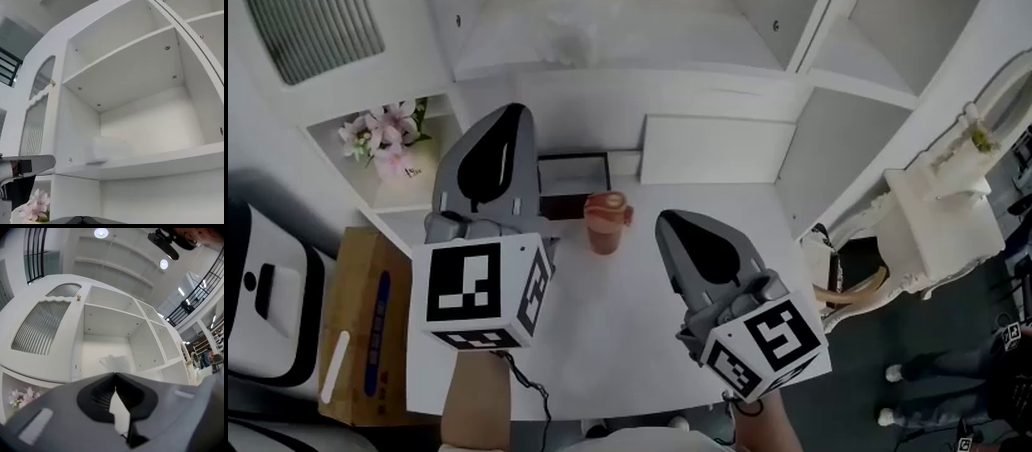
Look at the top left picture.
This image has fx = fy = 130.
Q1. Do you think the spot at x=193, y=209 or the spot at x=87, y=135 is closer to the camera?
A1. spot at x=193, y=209

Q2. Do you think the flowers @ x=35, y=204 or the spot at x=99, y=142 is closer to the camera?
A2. spot at x=99, y=142

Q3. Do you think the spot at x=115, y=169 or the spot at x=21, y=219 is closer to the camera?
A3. spot at x=115, y=169

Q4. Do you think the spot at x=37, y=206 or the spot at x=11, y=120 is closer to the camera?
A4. spot at x=37, y=206

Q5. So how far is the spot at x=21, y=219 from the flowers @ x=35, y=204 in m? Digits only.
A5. 0.127

